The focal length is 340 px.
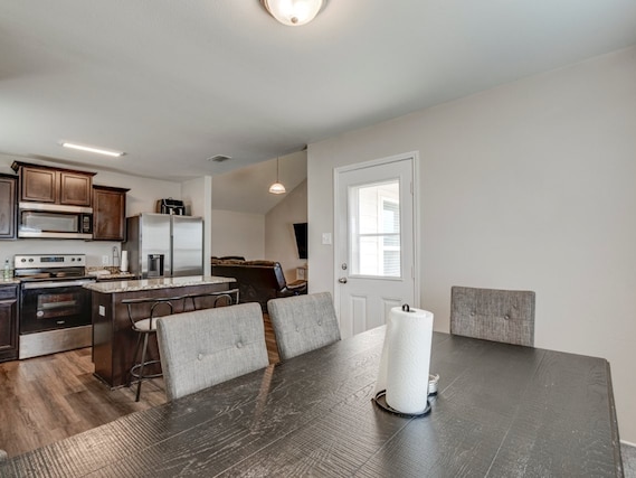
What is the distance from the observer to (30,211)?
385cm

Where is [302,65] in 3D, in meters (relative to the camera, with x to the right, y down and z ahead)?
(-0.10, -1.09, 2.15)

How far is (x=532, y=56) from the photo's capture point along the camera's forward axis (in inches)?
83.9

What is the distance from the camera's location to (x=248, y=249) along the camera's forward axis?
9.38 m

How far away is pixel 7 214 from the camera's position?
3710 millimetres

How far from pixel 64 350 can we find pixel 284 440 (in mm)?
4268

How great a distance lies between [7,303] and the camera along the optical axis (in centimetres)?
347

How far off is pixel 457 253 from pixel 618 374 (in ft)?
3.74

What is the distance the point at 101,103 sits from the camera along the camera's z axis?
2.63m

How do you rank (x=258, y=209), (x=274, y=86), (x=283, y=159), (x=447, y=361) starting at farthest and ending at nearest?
1. (x=258, y=209)
2. (x=283, y=159)
3. (x=274, y=86)
4. (x=447, y=361)

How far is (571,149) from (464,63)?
0.88 metres

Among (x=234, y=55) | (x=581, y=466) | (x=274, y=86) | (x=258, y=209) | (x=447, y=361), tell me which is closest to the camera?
(x=581, y=466)

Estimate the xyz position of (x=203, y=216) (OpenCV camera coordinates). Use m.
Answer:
(-1.81, -0.35, 5.33)

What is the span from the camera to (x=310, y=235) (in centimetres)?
369

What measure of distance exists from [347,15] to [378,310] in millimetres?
2291

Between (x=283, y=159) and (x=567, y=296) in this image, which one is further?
(x=283, y=159)

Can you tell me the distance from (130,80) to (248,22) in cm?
108

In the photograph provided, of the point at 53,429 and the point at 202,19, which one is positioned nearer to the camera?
the point at 202,19

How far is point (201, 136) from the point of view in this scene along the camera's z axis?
3439 mm

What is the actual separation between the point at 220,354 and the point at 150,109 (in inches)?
93.1

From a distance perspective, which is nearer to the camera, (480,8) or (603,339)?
(480,8)

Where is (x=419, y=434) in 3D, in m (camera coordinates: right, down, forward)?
(0.26, 0.50, 0.88)

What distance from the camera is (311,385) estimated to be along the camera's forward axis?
3.83ft
